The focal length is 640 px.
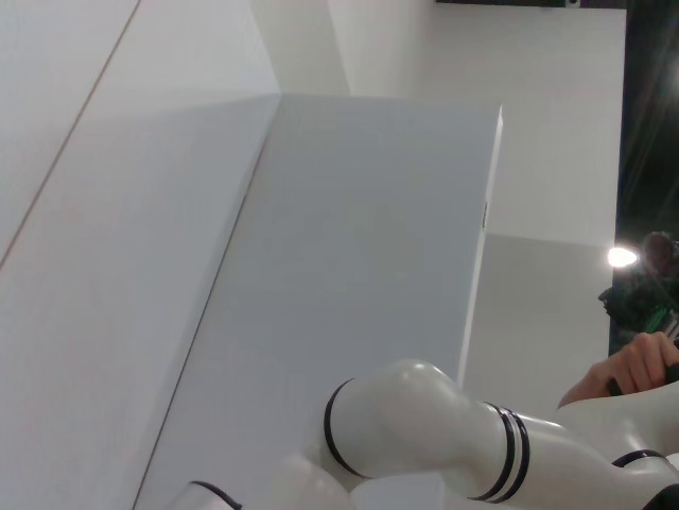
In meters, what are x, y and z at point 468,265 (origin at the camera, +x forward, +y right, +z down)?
(0.946, 0.199, 0.010)

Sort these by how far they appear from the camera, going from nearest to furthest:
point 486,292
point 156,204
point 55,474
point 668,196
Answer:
point 55,474 < point 156,204 < point 486,292 < point 668,196

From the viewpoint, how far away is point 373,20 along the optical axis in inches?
72.21

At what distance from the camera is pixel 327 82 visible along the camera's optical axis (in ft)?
4.885

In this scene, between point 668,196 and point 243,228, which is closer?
point 243,228

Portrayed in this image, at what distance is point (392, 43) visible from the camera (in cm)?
205.7

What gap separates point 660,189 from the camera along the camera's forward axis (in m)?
4.182

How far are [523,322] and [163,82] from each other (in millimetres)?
1427

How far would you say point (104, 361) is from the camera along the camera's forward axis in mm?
776

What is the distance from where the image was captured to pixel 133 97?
79.8 cm

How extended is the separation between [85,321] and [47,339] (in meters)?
0.061

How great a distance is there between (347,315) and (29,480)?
1.497 ft

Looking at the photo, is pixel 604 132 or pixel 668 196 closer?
pixel 604 132

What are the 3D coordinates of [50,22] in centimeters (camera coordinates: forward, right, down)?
(66.0, -28.5, -23.8)

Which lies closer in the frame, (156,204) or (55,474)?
(55,474)

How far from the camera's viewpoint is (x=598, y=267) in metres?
1.979

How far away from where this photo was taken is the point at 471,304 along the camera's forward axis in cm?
92.8

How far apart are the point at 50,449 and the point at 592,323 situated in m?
1.613

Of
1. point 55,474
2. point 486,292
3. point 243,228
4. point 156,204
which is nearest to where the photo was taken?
point 55,474

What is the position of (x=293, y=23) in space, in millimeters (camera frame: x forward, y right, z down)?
(1278, -77, -461)

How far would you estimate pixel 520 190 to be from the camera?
216.5 cm

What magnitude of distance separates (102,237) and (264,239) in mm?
329

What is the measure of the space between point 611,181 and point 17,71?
1.899 m
